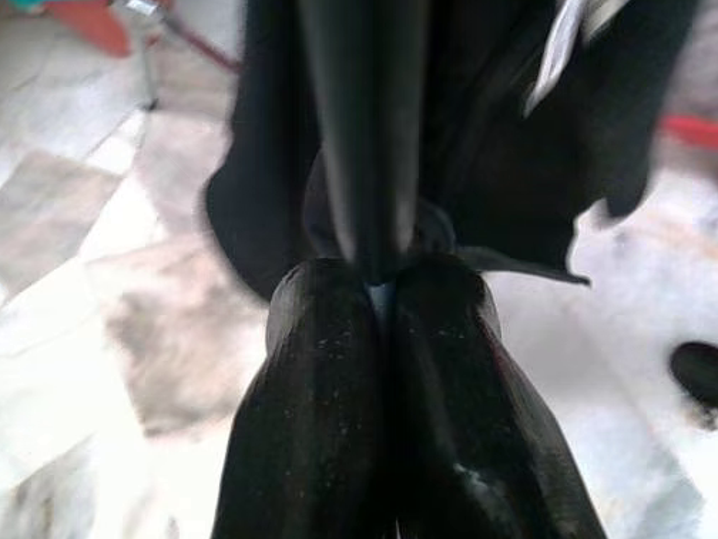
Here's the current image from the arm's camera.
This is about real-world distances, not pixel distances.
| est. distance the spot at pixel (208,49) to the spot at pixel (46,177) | 45.3 centimeters |
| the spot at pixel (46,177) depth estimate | 98.7 centimeters |
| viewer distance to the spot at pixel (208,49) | 74.0 centimeters |
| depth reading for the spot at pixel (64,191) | 97.1 centimeters |
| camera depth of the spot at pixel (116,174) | 95.9 centimeters |
